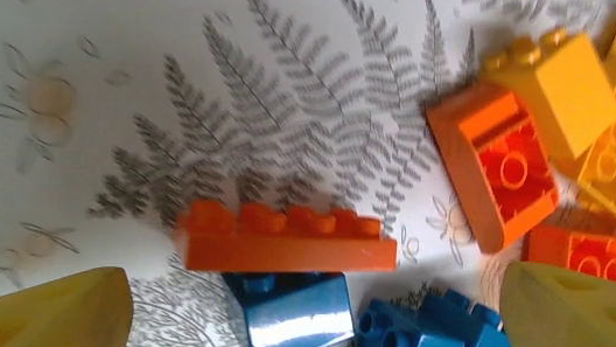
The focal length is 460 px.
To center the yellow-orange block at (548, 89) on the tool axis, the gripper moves 8.6 cm right and 0.9 cm up.
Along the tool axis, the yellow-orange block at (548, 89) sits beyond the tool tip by 8.4 cm.
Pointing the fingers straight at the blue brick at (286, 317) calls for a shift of 0.8 cm left and 3.4 cm down.
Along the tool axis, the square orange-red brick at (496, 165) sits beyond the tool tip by 7.5 cm.
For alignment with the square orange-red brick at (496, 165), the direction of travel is right.
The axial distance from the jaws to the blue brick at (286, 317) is 2.1 cm.
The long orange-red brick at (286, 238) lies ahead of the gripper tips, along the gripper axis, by 3.0 cm.
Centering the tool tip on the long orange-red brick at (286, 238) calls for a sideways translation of 0.8 cm left.
